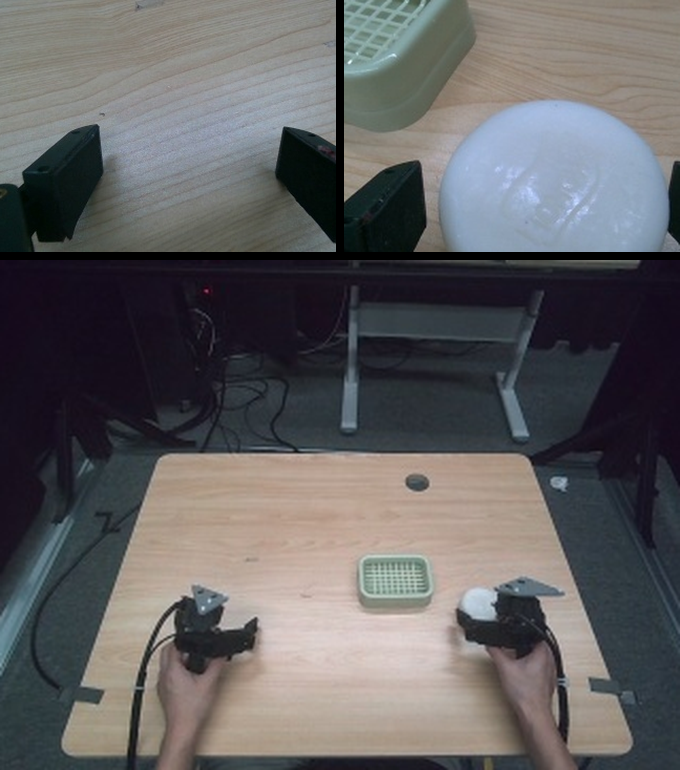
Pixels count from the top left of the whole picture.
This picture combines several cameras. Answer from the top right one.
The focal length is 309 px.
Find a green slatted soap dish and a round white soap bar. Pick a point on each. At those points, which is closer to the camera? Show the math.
Green slatted soap dish: pixel (353, 54), depth ≈ 14.5 cm
Round white soap bar: pixel (553, 210), depth ≈ 8.0 cm
Depths: 8.0 < 14.5
Closer to the camera: round white soap bar
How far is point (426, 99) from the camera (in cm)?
14.2
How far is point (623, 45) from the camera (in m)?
0.16
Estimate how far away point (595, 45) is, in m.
0.16
